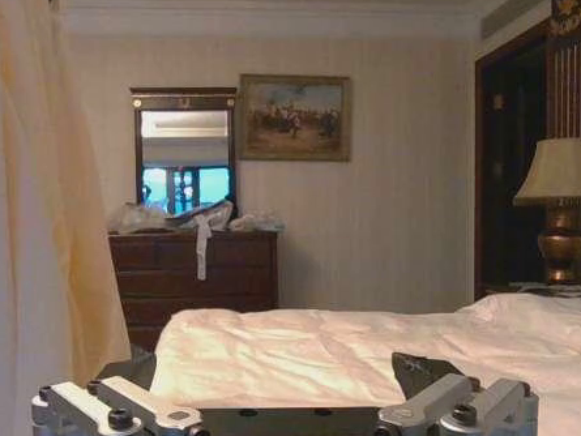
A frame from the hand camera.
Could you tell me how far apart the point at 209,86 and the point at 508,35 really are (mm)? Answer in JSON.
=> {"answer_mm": 2068}
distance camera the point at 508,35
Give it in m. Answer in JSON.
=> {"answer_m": 3.640}
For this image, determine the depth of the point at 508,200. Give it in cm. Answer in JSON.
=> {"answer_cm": 387.5}
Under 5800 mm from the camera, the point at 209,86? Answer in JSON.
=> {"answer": true}
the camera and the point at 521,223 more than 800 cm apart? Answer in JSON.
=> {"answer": false}
